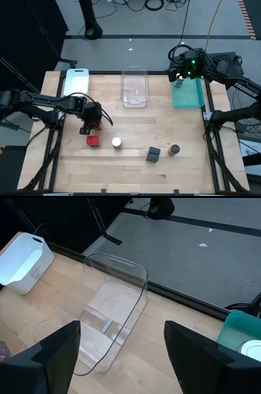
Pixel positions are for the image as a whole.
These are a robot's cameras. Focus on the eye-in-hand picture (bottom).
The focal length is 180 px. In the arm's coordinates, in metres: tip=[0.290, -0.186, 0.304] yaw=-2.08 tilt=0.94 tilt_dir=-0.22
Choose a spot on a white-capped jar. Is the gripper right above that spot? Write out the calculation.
White-capped jar: pixel (257, 350)
Going straight down, the gripper lands at: (164, 377)
Offset right in the picture: about 0.137 m
Offset up in the picture: about 0.021 m
Picture right, in the arm's axes = (cos(yaw), sin(yaw)) = (cos(-2.08), sin(-2.08)) = (-0.487, -0.873)
Picture up, in the arm's axes = (-sin(yaw), cos(yaw)) = (0.873, -0.487)
Move = offset right * picture right + offset up * picture up = 0.137 * (-0.487, -0.873) + 0.021 * (0.873, -0.487) = (-0.048, -0.130) m
Goal = tip + move = (0.290, -0.186) + (-0.048, -0.130) = (0.242, -0.316) m
Length of the move = sqrt((-0.048)^2 + (-0.130)^2) = 0.139 m
Lined up (within 0.02 m)? 0.139 >= 0.02, so no
